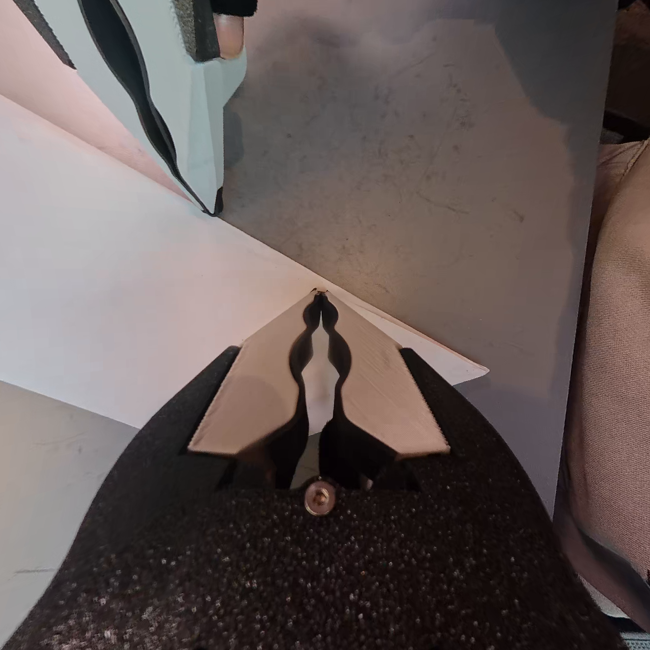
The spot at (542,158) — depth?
18.4 cm
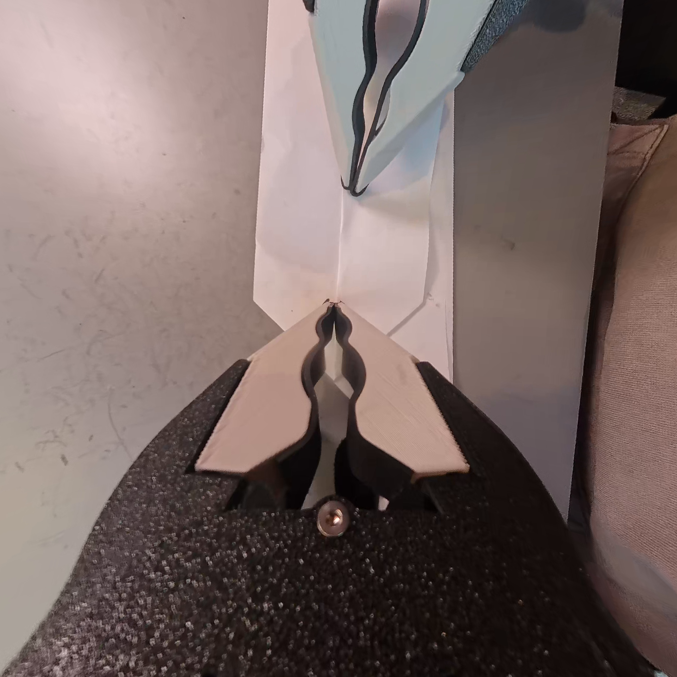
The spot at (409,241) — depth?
15.8 cm
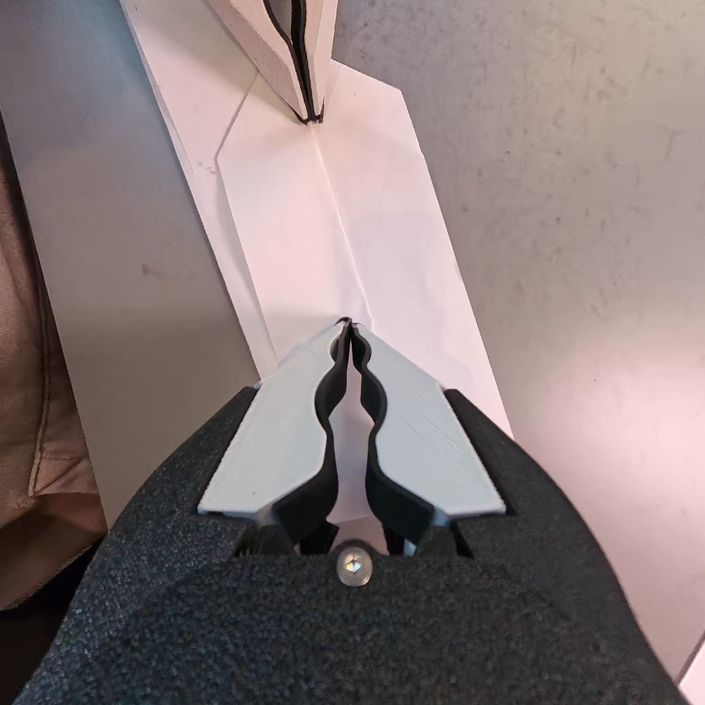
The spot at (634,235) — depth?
15.4 cm
